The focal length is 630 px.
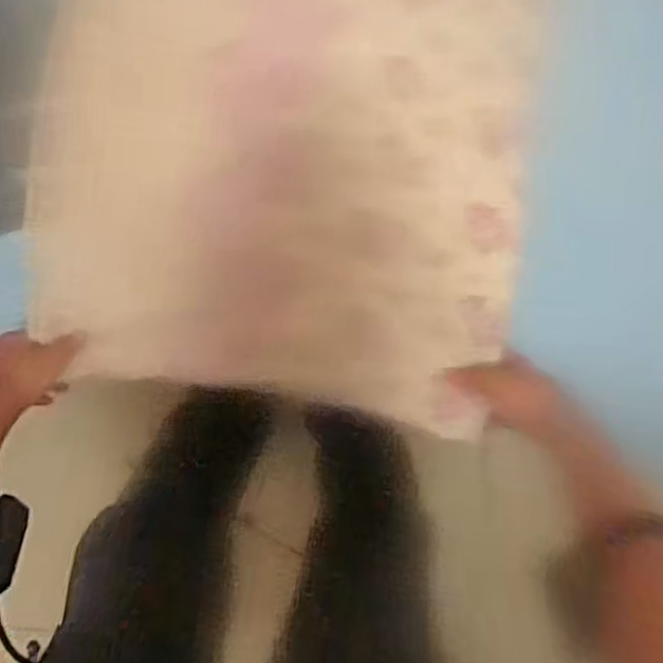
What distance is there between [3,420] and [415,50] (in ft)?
1.76

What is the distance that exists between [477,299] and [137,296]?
0.37 m

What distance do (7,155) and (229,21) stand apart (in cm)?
28.8

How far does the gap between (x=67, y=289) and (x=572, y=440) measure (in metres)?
0.54

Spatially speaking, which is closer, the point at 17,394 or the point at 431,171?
the point at 17,394

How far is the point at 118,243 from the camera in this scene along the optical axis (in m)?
0.68

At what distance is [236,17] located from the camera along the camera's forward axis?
0.62 meters

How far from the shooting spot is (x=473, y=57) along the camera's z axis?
62.3 cm

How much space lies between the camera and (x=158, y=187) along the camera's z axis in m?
0.68

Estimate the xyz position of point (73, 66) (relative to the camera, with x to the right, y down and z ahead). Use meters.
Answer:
(-0.262, -0.270, 0.593)

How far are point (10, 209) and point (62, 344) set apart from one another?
0.17 metres

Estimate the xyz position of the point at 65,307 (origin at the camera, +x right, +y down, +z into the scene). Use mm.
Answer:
(-286, -31, 676)

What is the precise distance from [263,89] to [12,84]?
0.887 feet

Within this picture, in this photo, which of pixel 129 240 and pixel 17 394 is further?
pixel 129 240

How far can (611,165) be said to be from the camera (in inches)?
37.17

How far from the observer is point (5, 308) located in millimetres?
748

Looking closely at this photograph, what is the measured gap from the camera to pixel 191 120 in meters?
0.66

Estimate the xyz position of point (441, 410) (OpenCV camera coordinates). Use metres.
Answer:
(0.115, 0.075, 0.704)

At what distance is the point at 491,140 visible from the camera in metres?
0.64

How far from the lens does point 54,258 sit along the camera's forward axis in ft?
2.16
